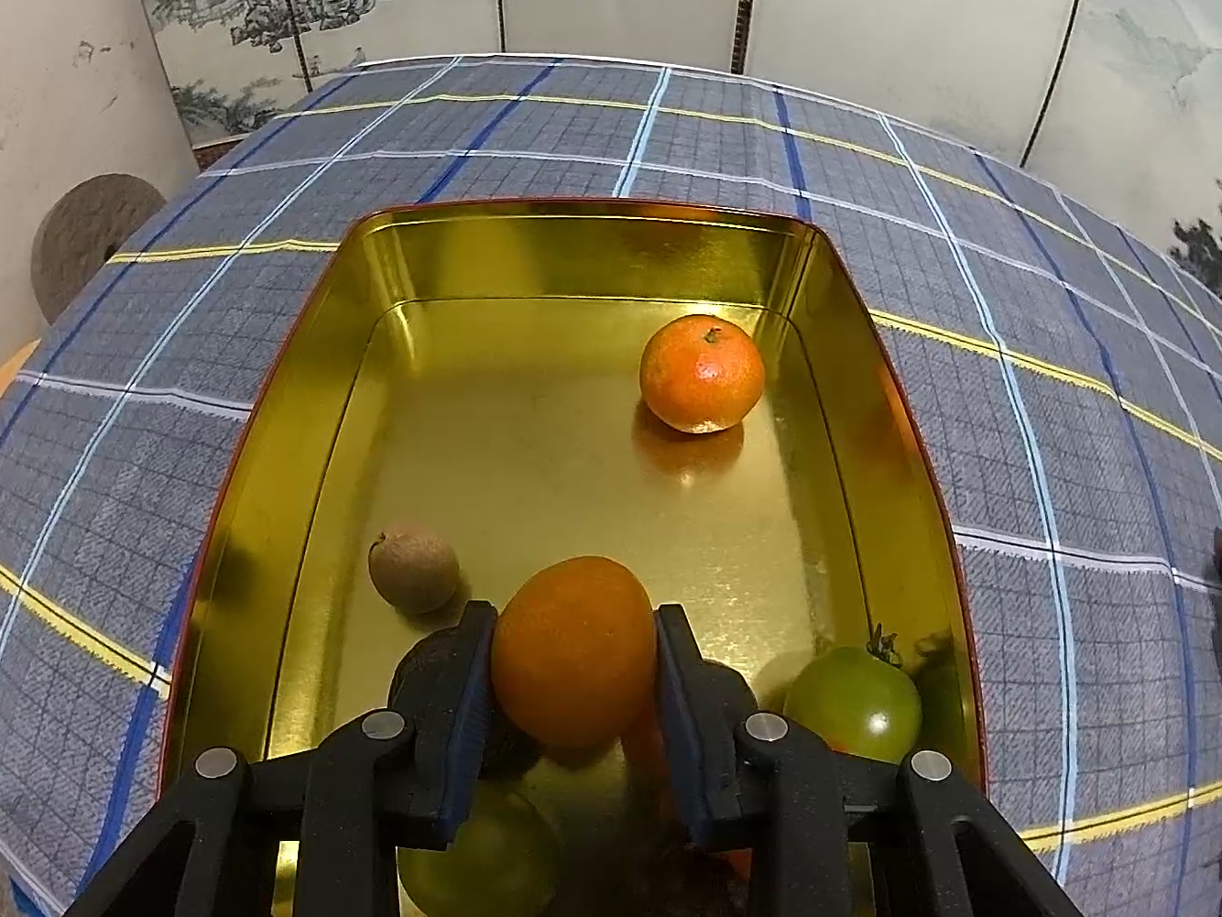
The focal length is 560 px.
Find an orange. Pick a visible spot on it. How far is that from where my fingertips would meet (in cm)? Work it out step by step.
Where the fingertips would meet: at (567, 618), depth ≈ 13.1 cm
Orange: at (703, 375), depth ≈ 16.7 cm
Forward = object depth - fingertip depth = 16.7 - 13.1 = 3.6 cm
Right of the fingertips ≈ 4.1 cm
Down from the fingertips ≈ -6.4 cm
Straight-line distance = sqrt(forward^2 + right^2 + down^2) = sqrt(3.6^2 + 4.1^2 + (-6.4)^2) = 8.4 cm
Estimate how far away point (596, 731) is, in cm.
10.0
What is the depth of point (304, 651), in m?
0.148
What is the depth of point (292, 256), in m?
0.257
